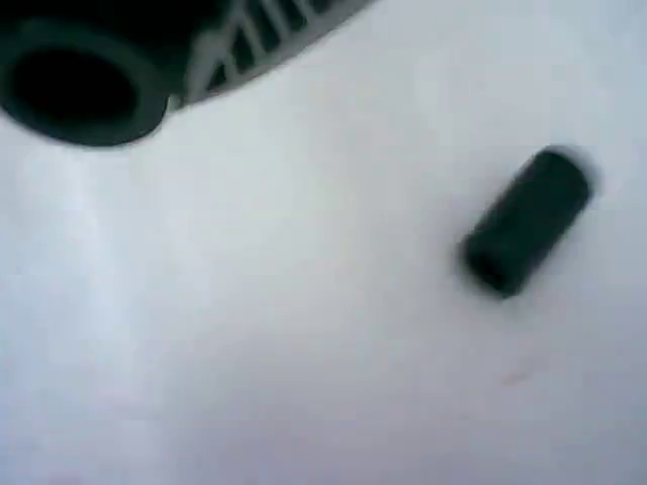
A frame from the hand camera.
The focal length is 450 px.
Q1. Camera-wise, the point at [7, 131] or the point at [572, 179], which is closer?
A1. the point at [572, 179]

Q2. what's the real distance the point at [7, 131] to the point at [475, 284]
A rough figure will do.
A2. 24 centimetres

Q3. How far does the point at [475, 284] lie from the point of view of this shot? A rough figure will do.
A3. 22 centimetres

Q4. The point at [584, 224] is less than 40 centimetres from camera, true? Answer yes or no.
A4. yes

Q5. Estimate the real-world distance between the point at [584, 224] and the point at [572, 179]. A rough figure will do.
A5. 3 centimetres

